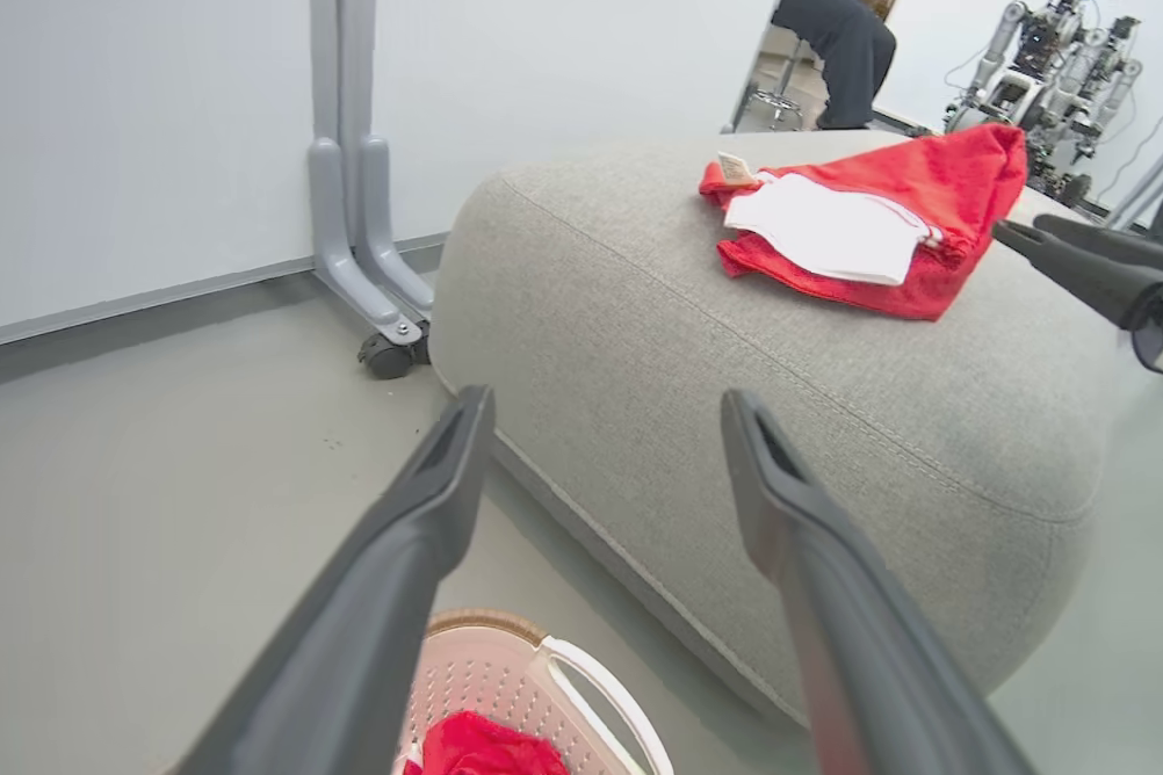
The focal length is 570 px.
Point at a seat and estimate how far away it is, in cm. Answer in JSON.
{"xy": [773, 381], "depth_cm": 36.9}
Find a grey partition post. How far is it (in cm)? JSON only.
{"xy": [355, 208], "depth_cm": 76.5}
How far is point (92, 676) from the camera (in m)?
0.42
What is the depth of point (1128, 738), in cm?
58.7
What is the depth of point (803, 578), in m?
0.07
